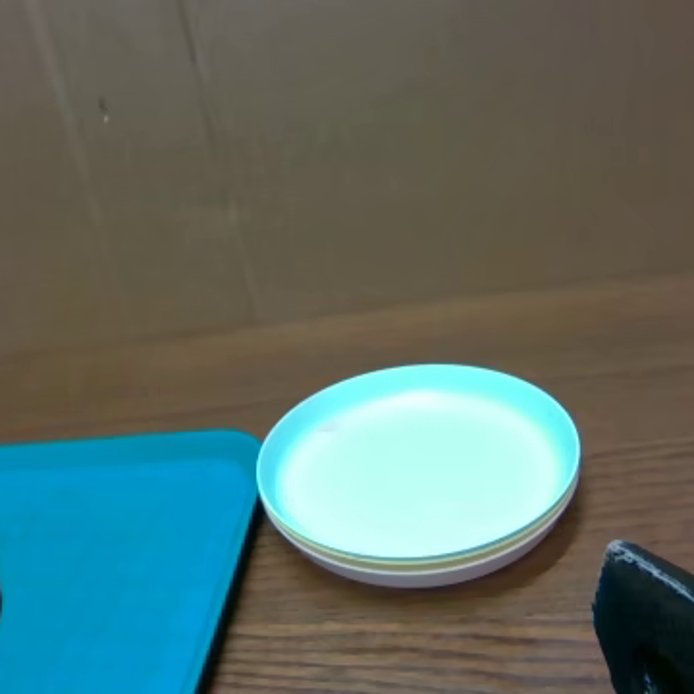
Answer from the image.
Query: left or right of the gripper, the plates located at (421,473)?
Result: right
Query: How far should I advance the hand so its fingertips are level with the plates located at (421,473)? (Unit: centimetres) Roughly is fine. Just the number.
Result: 24
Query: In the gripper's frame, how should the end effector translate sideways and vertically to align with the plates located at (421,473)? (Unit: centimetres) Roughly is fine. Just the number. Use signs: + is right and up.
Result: 7, -15
